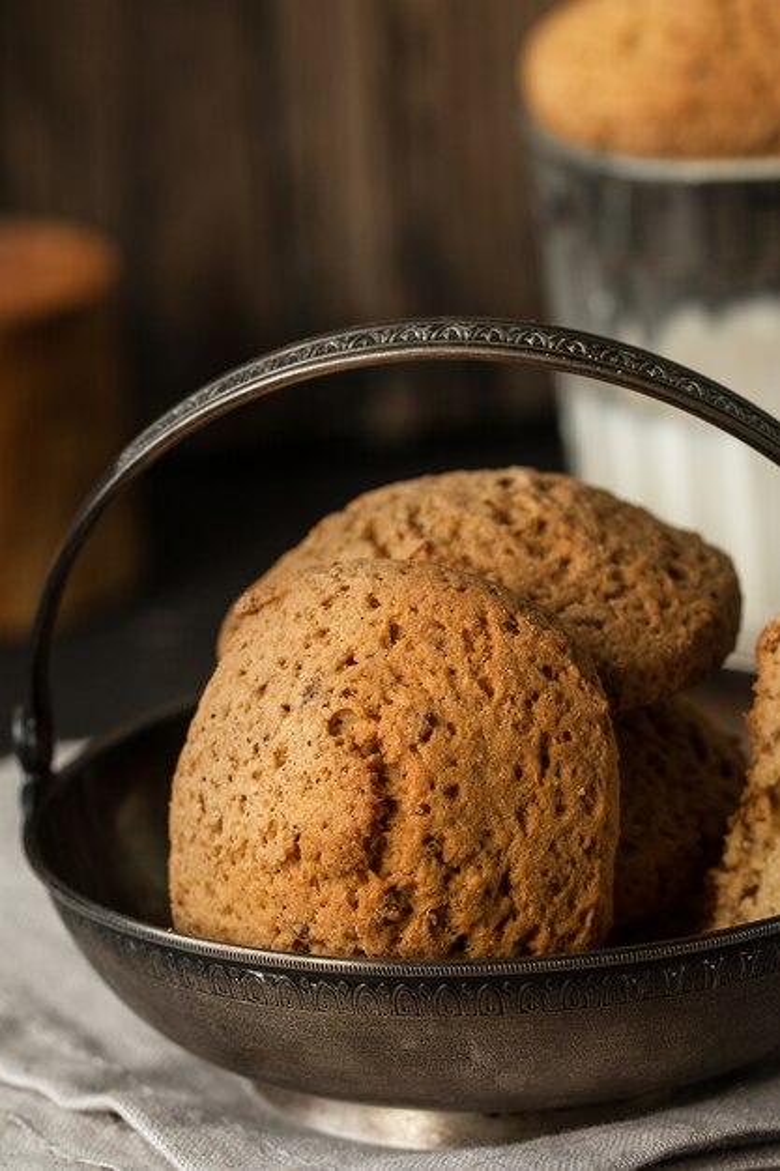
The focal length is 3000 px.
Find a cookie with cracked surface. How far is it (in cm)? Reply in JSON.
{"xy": [554, 565], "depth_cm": 44.6}
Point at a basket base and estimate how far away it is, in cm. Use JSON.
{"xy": [438, 1121], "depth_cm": 44.2}
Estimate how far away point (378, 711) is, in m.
0.415
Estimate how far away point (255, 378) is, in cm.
44.1
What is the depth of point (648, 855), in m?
0.446
